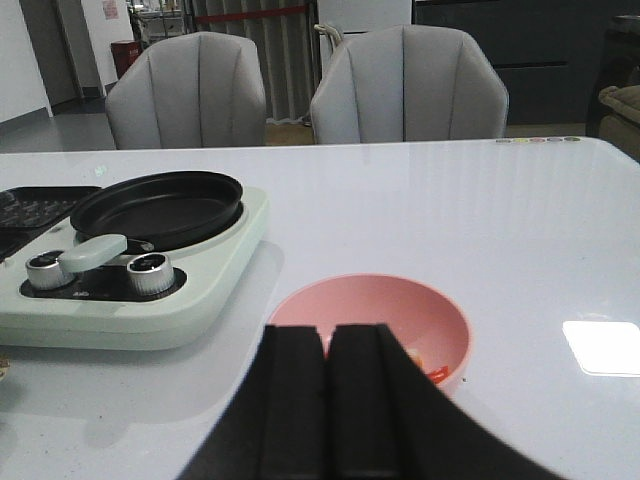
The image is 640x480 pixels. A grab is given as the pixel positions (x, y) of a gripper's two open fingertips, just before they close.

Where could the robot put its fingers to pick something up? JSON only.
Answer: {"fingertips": [[114, 289], [187, 271]]}

